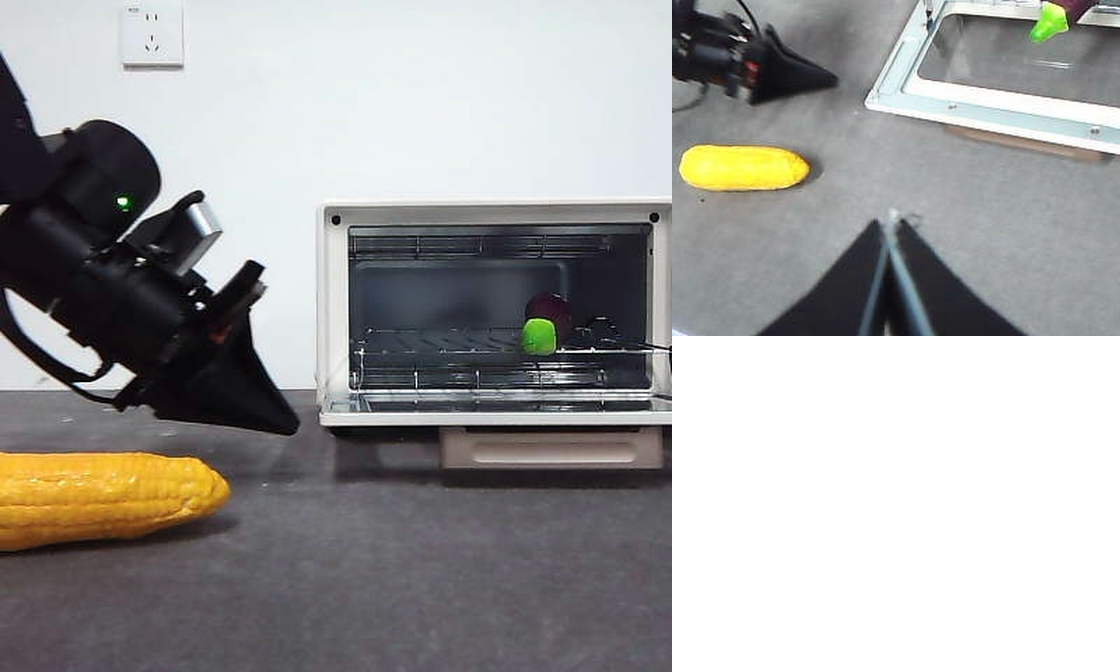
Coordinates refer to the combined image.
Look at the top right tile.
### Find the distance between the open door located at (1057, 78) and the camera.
roughly 22.1 in

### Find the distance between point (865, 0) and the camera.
roughly 27.2 in

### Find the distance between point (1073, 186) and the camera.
roughly 19.9 in

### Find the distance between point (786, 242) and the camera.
roughly 22.0 in

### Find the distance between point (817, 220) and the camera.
roughly 22.1 in

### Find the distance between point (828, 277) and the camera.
roughly 4.1 in

